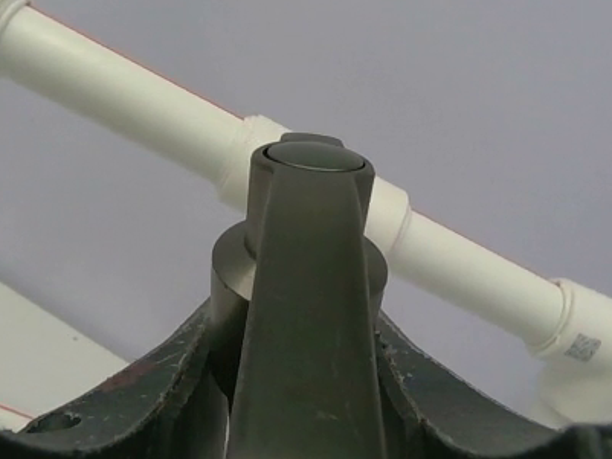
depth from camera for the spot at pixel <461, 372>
Roughly 597 millimeters.
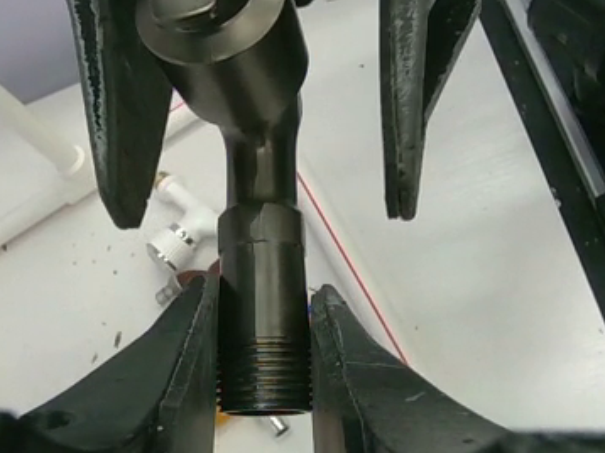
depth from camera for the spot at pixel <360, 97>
Roughly 618 millimeters.
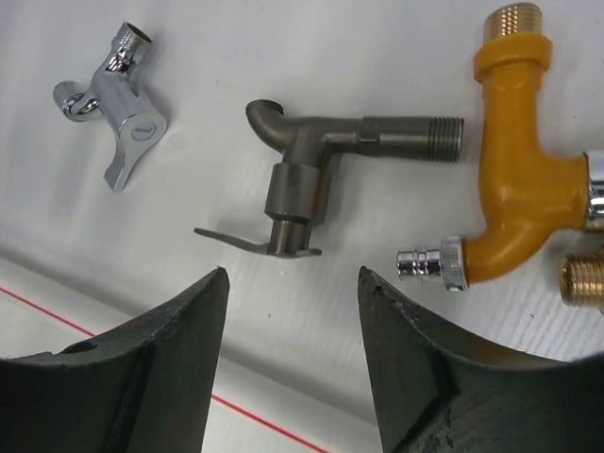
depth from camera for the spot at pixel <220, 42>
Roughly 215 millimeters.
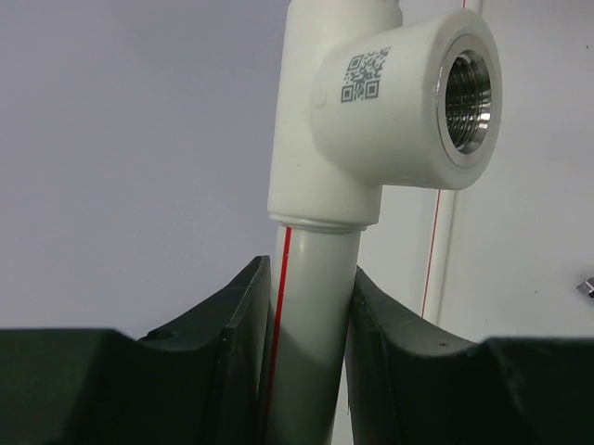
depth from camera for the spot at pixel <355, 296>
Roughly 110 millimeters.
